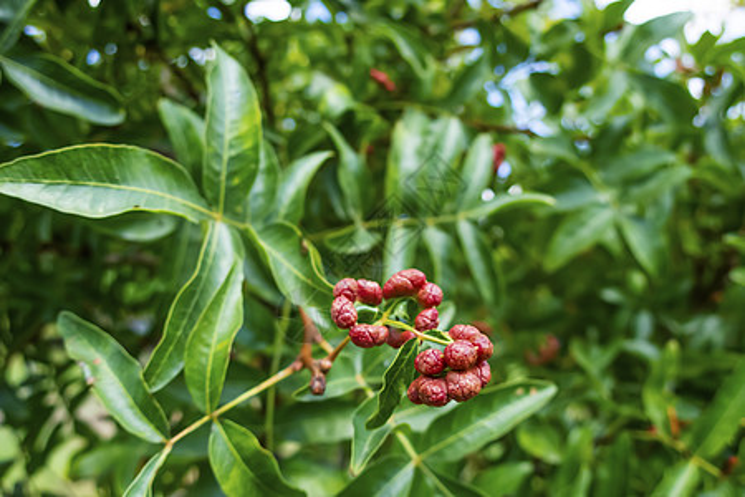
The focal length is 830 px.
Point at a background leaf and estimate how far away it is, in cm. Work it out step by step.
Position in the image: (230, 136)
Edges: (229, 55), (230, 214)
Span in pixels = √((230 − 229)² + (214 − 55)²) = 159 px
True span ≈ 6.3 cm
Depth = focal length × true span / span in pixels = 830 × 6.3 / 159 = 32.9 cm
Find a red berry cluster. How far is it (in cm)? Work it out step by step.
Position in the image: (374, 297)
Edges: (331, 315), (441, 297)
Span in pixels = √((441 − 331)² + (315 − 297)²) = 111 px
True span ≈ 3.4 cm
Depth = focal length × true span / span in pixels = 830 × 3.4 / 111 = 25.4 cm
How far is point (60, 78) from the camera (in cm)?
34.6
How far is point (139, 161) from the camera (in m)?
0.303
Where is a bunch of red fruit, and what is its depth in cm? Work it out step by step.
Position in the image: (431, 361)
Edges: (340, 280), (482, 386)
Span in pixels = √((482 − 340)² + (386 − 280)²) = 177 px
True span ≈ 5.1 cm
Depth = focal length × true span / span in pixels = 830 × 5.1 / 177 = 23.9 cm
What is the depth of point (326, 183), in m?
0.430
